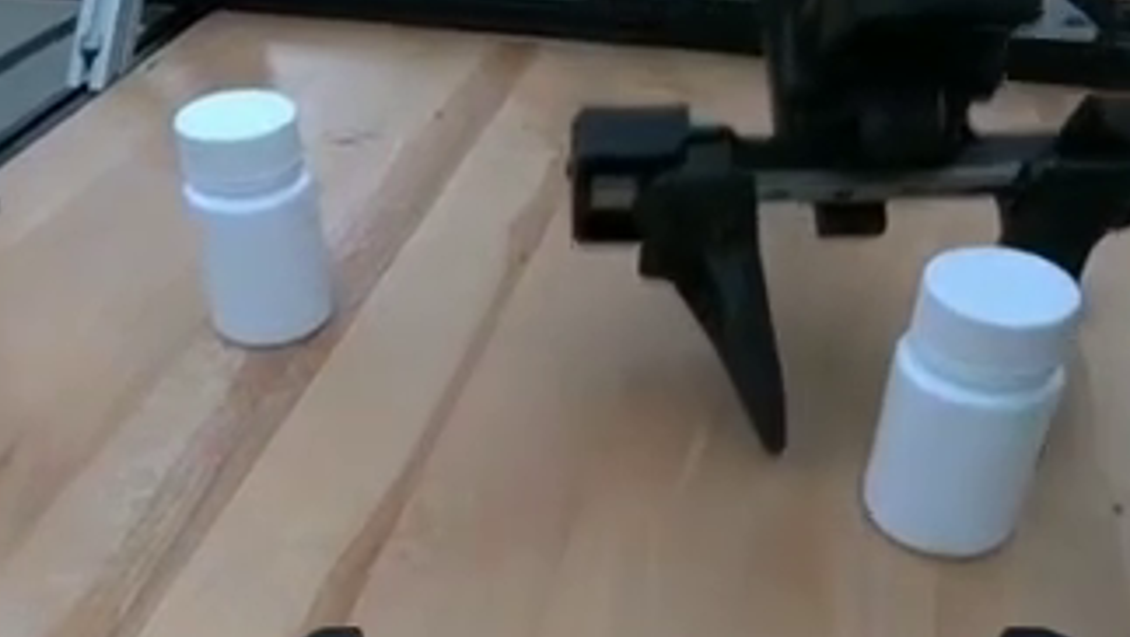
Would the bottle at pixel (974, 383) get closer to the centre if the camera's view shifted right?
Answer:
yes
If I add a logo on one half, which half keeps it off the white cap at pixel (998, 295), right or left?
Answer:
left
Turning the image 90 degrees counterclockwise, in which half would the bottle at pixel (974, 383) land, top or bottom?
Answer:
top
